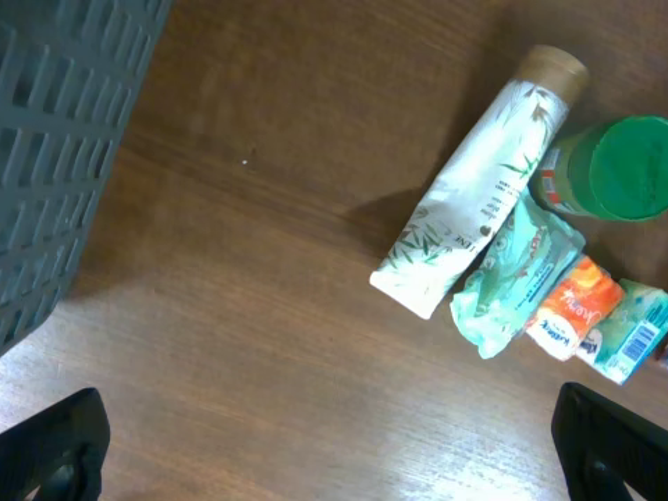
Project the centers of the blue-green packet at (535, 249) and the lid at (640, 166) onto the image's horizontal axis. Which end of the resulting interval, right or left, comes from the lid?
Right
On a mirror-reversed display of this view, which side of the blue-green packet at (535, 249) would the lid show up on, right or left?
Left
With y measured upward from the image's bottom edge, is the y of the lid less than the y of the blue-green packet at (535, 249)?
No
